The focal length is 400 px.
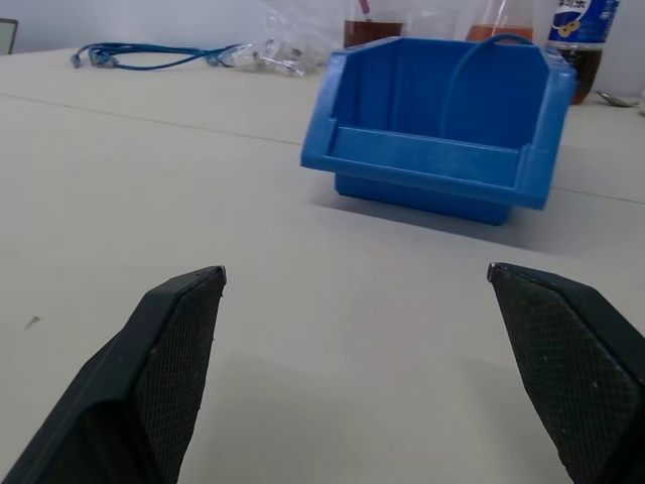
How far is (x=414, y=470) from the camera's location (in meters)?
0.10

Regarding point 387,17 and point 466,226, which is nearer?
point 466,226

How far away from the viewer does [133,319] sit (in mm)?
70

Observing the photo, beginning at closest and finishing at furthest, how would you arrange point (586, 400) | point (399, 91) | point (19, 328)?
point (586, 400)
point (19, 328)
point (399, 91)

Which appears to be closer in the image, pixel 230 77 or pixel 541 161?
pixel 541 161

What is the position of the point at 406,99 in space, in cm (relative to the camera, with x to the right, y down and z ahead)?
(6.9, -11.2, 30.7)

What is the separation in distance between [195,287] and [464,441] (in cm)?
7.7

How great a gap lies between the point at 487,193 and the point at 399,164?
44 millimetres

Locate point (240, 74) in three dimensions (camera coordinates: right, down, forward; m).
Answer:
(-0.110, -0.242, 0.565)

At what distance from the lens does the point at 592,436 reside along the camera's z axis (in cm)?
6.5

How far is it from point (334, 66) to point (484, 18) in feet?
1.23

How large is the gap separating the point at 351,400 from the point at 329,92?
166 millimetres

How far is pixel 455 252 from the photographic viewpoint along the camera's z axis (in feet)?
0.64

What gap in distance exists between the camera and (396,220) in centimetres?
22.0

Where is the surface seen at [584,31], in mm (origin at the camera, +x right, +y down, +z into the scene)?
(295, -234, 434)

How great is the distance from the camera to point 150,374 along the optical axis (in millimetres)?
61

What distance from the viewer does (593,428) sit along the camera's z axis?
6.4 centimetres

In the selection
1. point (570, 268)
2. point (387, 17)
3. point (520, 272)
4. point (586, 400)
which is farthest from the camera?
point (387, 17)

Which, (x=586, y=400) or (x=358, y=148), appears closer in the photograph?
(x=586, y=400)

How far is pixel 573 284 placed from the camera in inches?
3.05

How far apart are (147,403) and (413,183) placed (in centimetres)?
16.5

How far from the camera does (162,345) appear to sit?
6.5cm
